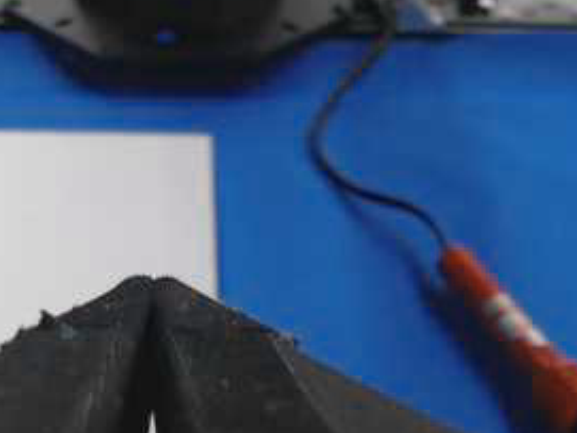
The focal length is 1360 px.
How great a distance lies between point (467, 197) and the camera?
1.832 ft

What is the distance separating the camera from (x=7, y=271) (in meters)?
0.498

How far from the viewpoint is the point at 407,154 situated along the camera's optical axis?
0.580 metres

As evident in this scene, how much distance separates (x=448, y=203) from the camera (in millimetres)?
553

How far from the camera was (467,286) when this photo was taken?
49.1cm

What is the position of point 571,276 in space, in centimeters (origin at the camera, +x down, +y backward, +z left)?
(2.3, -52.3, -10.6)

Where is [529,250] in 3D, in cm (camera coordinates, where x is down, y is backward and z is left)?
(1.3, -53.4, -9.2)

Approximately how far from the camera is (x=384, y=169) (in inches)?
22.44

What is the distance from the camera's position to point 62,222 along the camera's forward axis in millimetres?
525

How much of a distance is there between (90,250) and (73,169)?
5.5 cm

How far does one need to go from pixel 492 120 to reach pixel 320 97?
0.076 m

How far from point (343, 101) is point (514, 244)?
0.114 m

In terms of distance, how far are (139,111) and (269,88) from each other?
0.062 metres

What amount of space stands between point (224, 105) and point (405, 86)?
3.30 inches

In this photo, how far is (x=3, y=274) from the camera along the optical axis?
49.6 centimetres

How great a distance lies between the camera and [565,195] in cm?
56.5

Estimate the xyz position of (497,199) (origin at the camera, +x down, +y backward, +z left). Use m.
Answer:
(-0.007, -0.559, -0.083)

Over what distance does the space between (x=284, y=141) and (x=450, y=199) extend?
7.6cm
